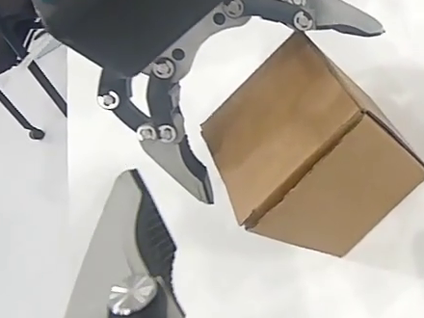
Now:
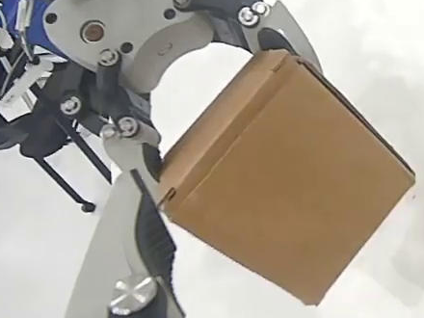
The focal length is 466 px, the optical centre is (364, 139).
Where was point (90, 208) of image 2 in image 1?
[38, 135]
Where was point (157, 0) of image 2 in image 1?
moved
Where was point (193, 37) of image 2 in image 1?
moved
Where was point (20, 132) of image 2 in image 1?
out of view
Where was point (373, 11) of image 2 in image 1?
out of view
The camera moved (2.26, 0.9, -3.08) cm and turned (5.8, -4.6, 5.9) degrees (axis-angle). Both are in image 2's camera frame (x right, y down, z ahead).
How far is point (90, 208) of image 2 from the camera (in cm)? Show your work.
In image 1: (38, 135)
Lens distortion: too large to triangulate
Estimated depth ≈ 221.0 cm
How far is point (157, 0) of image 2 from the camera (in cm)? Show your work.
In image 1: it moved, so can't triangulate
Estimated depth ≈ 22.0 cm
